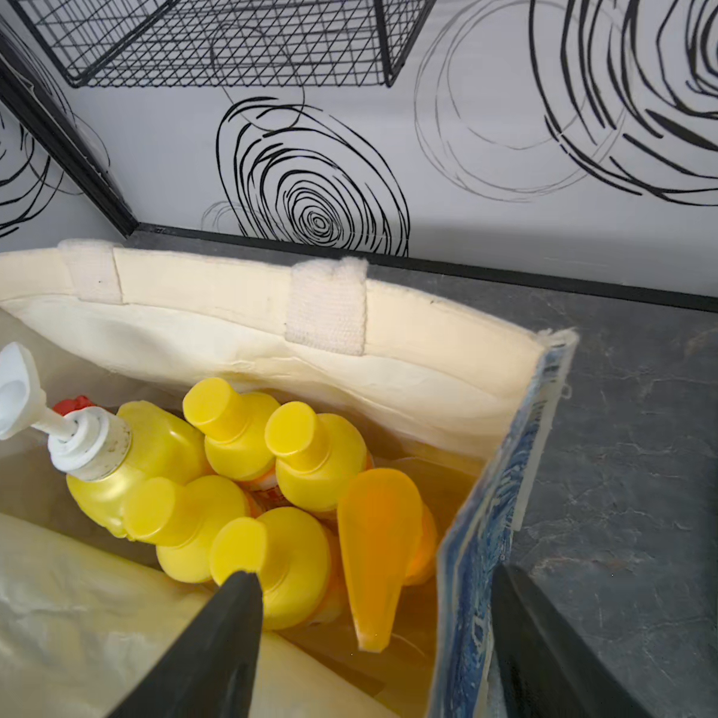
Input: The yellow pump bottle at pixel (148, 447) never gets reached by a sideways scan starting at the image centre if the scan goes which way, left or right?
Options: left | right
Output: right
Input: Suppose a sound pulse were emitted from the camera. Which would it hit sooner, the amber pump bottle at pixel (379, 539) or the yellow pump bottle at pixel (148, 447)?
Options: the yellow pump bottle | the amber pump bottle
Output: the amber pump bottle
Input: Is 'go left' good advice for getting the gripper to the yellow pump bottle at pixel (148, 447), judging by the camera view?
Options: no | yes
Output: yes
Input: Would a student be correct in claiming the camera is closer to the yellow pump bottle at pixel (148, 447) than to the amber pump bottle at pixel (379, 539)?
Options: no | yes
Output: no
